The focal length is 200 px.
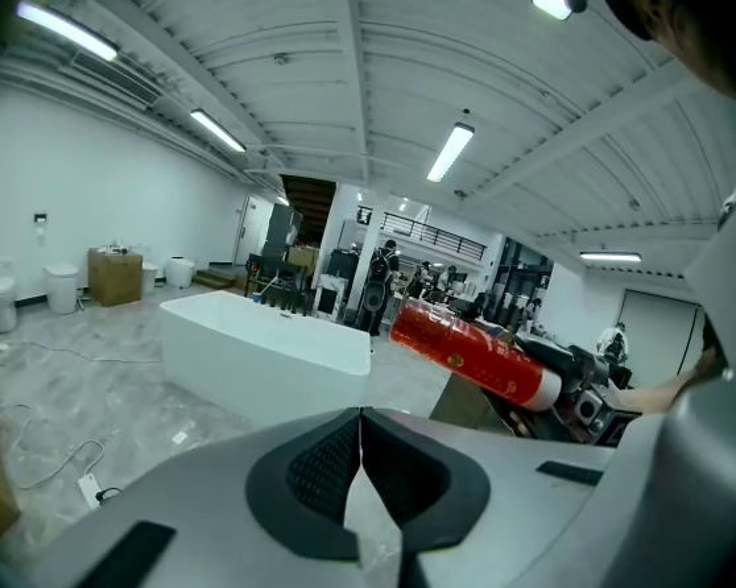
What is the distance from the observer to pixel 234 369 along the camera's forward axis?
3.127 ft

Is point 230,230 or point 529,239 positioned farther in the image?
point 230,230

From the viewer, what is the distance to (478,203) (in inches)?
130.63

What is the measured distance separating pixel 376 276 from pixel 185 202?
3902mm

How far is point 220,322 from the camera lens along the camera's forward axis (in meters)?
1.532

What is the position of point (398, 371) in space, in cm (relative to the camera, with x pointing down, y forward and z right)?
(95.3, 234.6, 39.1)

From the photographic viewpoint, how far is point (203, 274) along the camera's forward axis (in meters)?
3.463

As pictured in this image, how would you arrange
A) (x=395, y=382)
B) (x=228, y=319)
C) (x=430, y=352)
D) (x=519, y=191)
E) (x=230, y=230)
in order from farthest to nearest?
(x=230, y=230) > (x=519, y=191) > (x=395, y=382) > (x=228, y=319) > (x=430, y=352)

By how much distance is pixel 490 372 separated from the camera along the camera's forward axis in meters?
0.177

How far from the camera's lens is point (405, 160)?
273.9 cm

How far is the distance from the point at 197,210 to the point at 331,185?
9.465 ft

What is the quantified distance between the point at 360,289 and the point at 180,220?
3.783m

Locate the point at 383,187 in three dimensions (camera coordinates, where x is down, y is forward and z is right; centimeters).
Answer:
(-199.8, 354.4, 29.6)

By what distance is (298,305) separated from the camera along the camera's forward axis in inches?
150.56

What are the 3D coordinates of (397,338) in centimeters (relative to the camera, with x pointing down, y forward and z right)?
(4.7, 20.8, 3.2)

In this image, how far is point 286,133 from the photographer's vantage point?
251.2 centimetres

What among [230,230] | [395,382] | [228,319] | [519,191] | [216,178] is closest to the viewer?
[228,319]

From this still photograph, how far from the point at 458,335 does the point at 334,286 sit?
126.17 inches

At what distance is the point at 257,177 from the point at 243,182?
2.502ft

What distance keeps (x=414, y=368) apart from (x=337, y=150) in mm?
3228

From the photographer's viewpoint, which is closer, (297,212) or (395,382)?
(395,382)

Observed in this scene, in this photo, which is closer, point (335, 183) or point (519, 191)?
point (519, 191)

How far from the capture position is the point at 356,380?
96.0cm
